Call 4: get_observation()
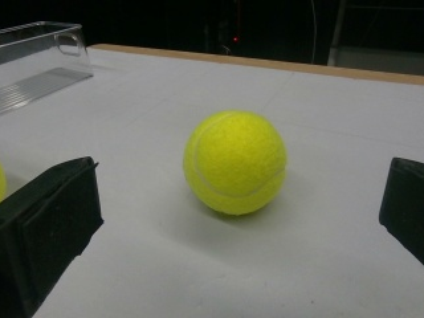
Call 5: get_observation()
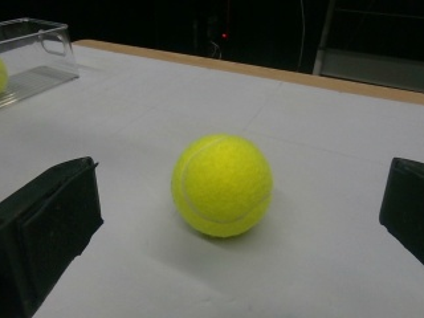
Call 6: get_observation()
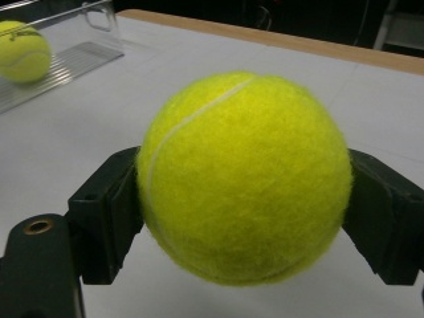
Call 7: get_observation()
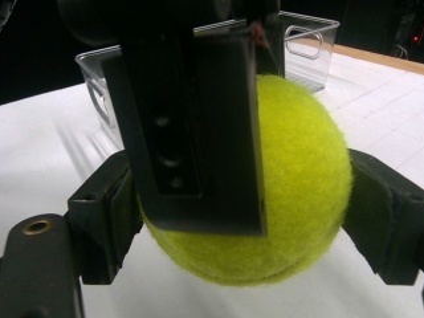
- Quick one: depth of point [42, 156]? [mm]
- 263 mm
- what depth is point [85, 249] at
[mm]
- 68 mm
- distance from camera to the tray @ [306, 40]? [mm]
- 285 mm
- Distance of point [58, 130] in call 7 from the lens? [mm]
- 297 mm
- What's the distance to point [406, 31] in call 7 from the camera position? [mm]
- 1480 mm
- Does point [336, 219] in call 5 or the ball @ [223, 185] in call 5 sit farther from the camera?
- point [336, 219] in call 5
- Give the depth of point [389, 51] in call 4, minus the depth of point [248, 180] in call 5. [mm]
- 1150 mm
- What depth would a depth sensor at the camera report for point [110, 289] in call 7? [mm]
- 158 mm
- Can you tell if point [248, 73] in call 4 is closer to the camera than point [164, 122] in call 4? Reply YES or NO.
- NO
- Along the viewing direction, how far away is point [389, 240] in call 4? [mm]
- 174 mm
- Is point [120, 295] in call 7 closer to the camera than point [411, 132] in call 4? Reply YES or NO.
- YES
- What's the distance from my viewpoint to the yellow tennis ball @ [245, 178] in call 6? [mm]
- 54 mm
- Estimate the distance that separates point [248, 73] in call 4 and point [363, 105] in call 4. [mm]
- 163 mm
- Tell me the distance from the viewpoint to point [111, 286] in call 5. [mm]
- 171 mm
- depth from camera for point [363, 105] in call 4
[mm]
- 319 mm
